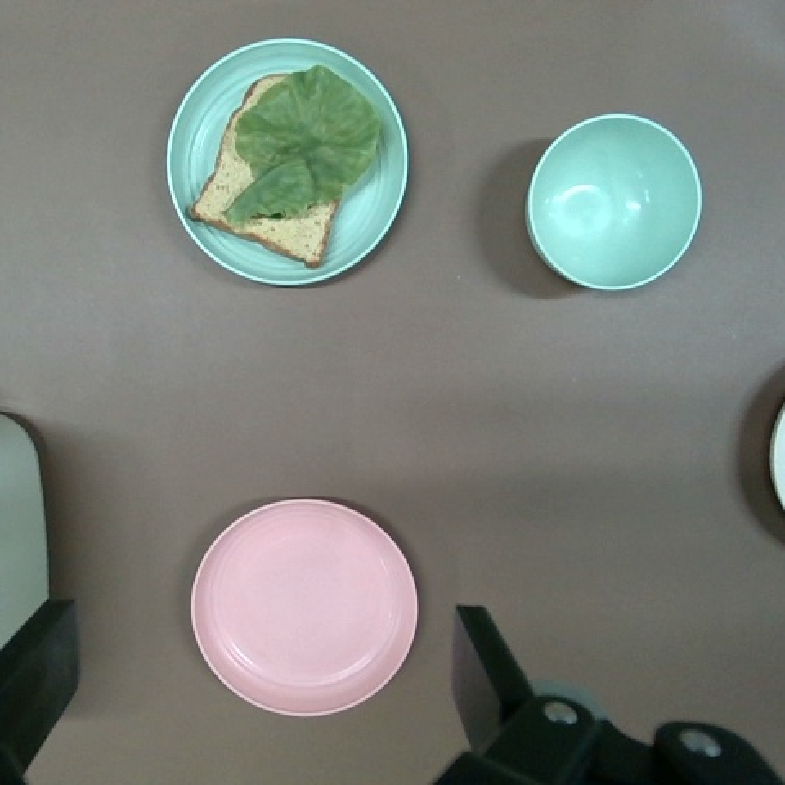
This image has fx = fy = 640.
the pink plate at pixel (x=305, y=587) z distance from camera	57 cm
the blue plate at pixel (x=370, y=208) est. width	20 cm
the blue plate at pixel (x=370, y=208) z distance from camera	53 cm
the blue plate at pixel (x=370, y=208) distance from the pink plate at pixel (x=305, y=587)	34 cm
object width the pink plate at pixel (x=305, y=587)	20 cm
